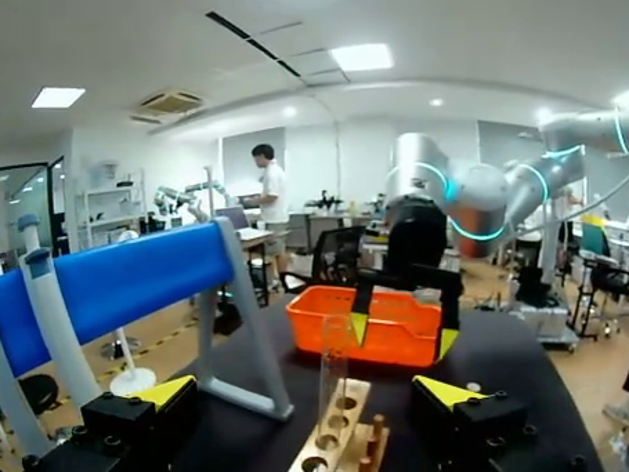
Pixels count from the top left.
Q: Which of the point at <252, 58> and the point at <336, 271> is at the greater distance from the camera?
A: It would be the point at <252, 58>.
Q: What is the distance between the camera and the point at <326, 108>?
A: 4.48 m.
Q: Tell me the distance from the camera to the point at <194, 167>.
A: Approximately 5.70 m.
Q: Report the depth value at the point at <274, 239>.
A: Maybe 3.05 m.
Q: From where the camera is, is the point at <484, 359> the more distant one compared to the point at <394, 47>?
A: no
